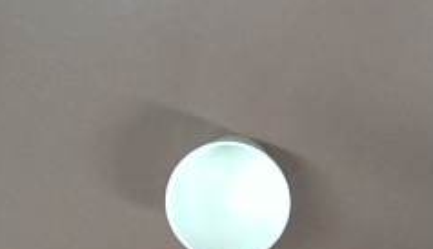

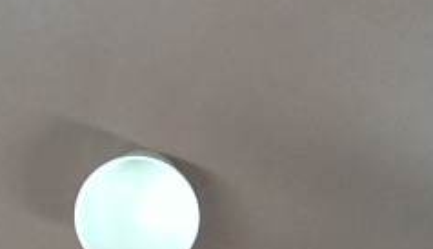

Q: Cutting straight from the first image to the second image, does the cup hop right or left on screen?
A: Left
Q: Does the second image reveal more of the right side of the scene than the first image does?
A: Yes
